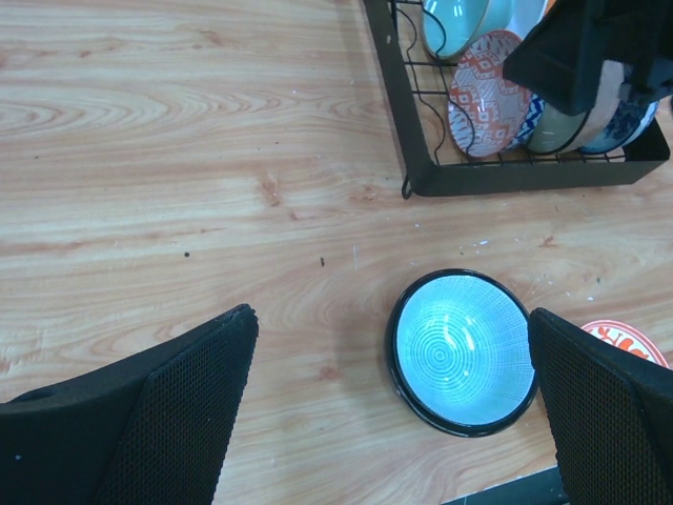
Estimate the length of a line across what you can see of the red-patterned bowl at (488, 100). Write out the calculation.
Actual span ≈ 11.5 cm
Edge pixels: (489, 32), (489, 155)
Span in pixels = 155 - 32 = 123 px
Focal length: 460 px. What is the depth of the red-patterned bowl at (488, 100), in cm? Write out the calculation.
Distance from the camera = focal length × actual span / span in pixels = 460 × 11.5 / 123 = 43.0 cm
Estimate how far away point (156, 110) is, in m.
0.41
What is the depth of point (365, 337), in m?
0.39
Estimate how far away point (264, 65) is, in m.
0.46
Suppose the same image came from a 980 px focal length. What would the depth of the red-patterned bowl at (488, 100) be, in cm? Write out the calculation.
Distance from the camera = focal length × actual span / span in pixels = 980 × 11.5 / 123 = 91.6 cm
